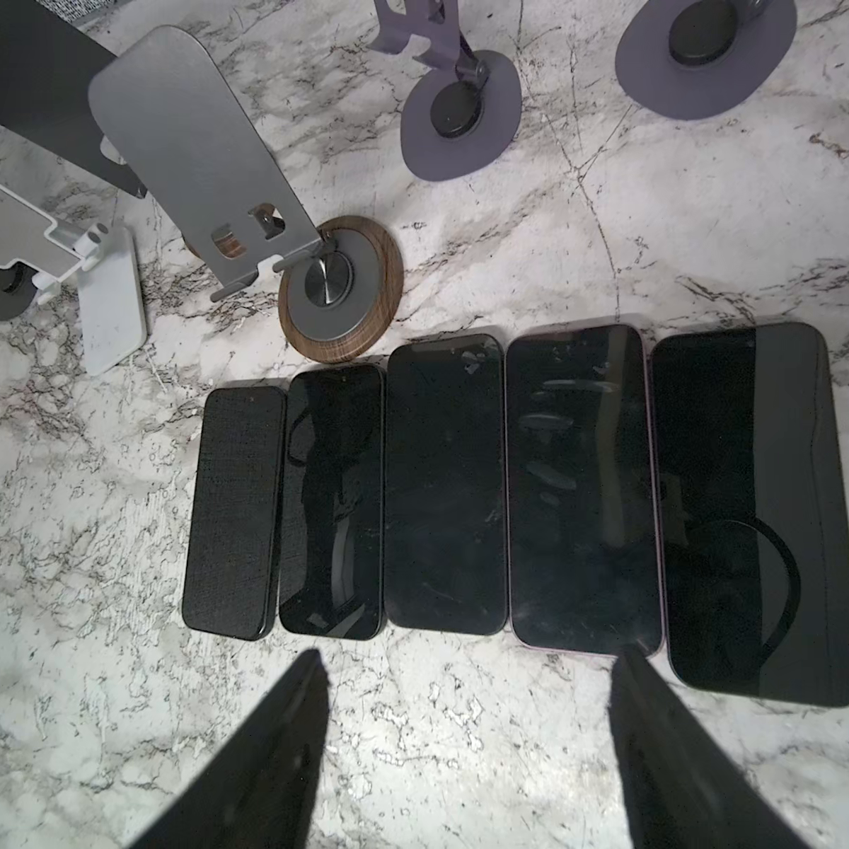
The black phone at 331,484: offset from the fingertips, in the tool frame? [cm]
Left 7.6 cm / down 7.8 cm / forward 17.2 cm.
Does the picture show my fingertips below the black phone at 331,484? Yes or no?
Yes.
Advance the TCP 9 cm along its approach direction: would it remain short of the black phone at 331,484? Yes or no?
Yes.
